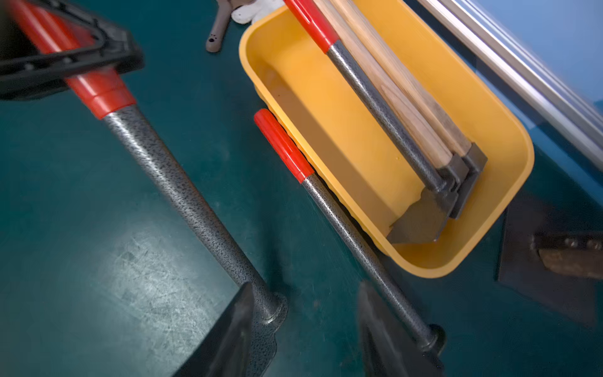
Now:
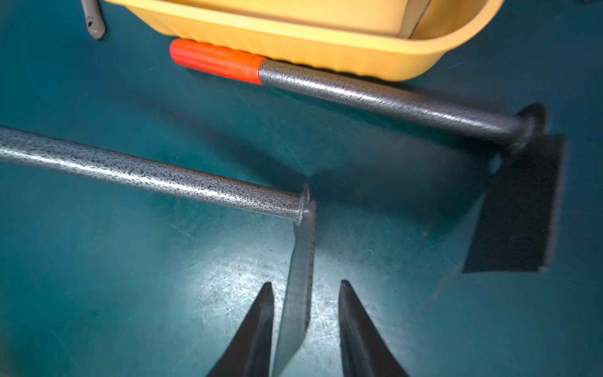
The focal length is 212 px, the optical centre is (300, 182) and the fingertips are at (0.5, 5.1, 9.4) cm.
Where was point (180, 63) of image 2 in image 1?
[257, 124]
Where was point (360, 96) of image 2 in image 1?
[355, 246]
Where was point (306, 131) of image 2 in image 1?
[308, 234]
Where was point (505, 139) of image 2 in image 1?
[417, 339]
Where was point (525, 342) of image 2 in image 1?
out of view
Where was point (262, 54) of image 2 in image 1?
[313, 165]
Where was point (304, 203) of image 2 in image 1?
[280, 312]
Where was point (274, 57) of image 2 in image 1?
[320, 176]
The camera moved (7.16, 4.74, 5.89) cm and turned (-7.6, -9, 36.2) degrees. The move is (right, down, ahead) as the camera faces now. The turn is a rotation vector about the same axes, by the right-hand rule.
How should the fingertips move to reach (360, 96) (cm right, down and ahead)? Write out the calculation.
Match in image 1: (355, 246)
Lens distortion: small, but non-square pixels can throw off triangulation
Depth ≈ 18.9 cm
Right of the camera ≈ 5.3 cm
Down from the camera ≈ -7.1 cm
Offset = (right, down, depth) − fingertips = (5.3, -7.1, 18.9) − (0.5, 5.1, 9.4) = (4.8, -12.2, 9.5) cm
Is that point where the fingertips would close? no
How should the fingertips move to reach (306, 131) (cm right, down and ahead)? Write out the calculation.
Match in image 1: (308, 234)
Lens distortion: small
Without the rotation = (308, 234) rotated by (7.6, 9, -36.2) degrees = (360, 183)
Parallax in x = 360 − 306 = 54 px
Pixels from centre = 360 − 300 = 60 px
Depth = (focal length × move right − pixels from centre × move ahead) / parallax = (212 × 7.16 − 60 × 5.89) / 54 = (1517.92 − 353.4) / 54 = 1164.52 / 54 = 21.6 cm
Right of the camera ≈ 0.6 cm
Down from the camera ≈ -4.8 cm
Offset = (right, down, depth) − fingertips = (0.6, -4.8, 21.6) − (0.5, 5.1, 9.4) = (0.1, -9.9, 12.2) cm
Is that point where the fingertips would close? no
